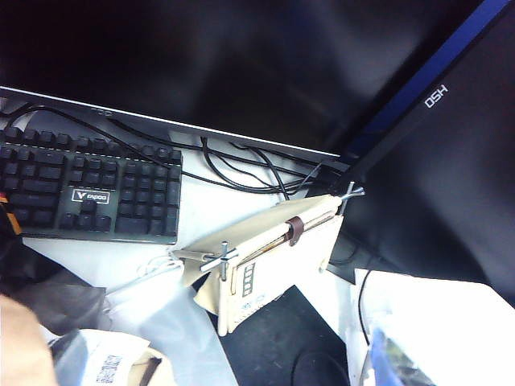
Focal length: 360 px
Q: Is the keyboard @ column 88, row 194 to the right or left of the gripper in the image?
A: Left.
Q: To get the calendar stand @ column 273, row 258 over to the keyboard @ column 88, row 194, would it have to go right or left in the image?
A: Left.
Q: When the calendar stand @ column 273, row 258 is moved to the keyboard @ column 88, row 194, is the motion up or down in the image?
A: Up.
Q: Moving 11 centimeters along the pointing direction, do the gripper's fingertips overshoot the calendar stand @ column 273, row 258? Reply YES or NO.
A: NO.
